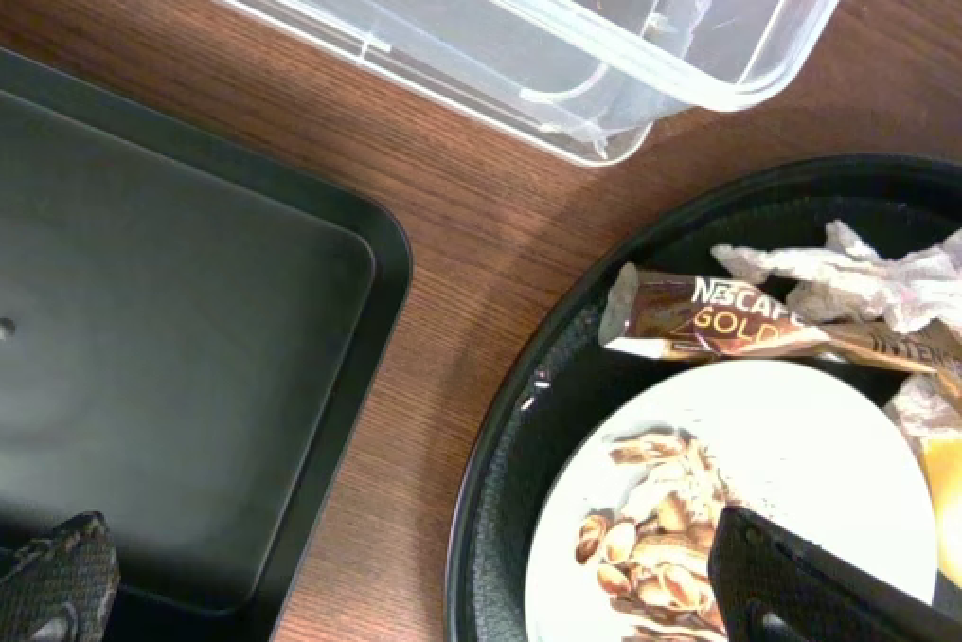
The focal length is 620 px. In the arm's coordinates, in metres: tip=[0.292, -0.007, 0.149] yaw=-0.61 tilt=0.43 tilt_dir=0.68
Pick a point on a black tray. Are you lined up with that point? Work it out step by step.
Black tray: pixel (906, 199)
Spot straight below the gripper: (368, 396)
Offset right in the image ≈ 0.246 m
Offset up in the image ≈ 0.085 m
Image right, in the arm's axes = (cos(yaw), sin(yaw)) = (cos(-0.61), sin(-0.61)) = (0.820, -0.573)
Image up, in the arm's axes = (-sin(yaw), cos(yaw)) = (0.573, 0.820)
Move = offset right * image right + offset up * image up = 0.246 * (0.820, -0.573) + 0.085 * (0.573, 0.820) = (0.250, -0.071) m
Target = tip + move = (0.292, -0.007) + (0.250, -0.071) = (0.542, -0.078) m
Length of the move = sqrt(0.250^2 + (-0.071)^2) = 0.260 m
Lined up (within 0.02 m)? 0.260 >= 0.02, so no
